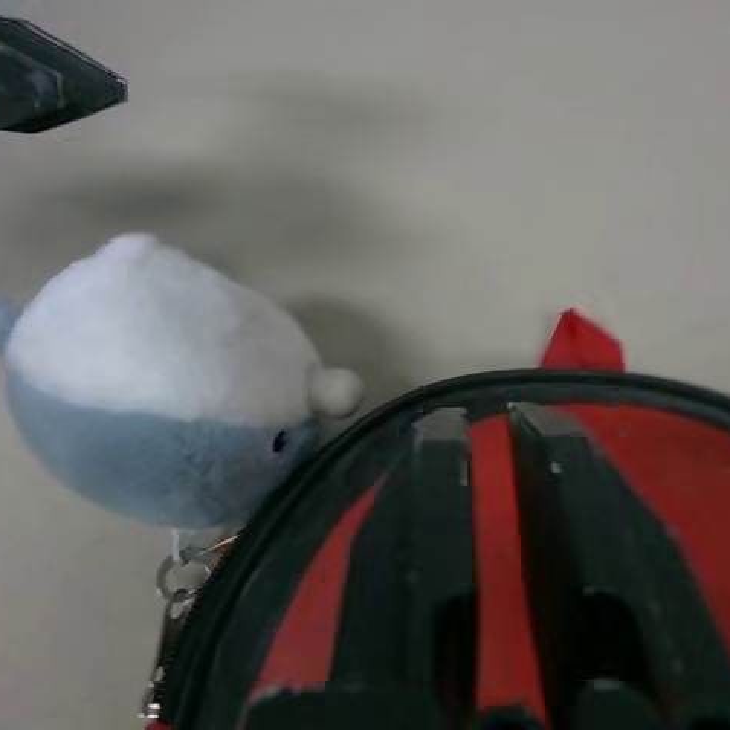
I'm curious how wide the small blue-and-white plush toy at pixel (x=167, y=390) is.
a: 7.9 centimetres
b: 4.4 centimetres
a
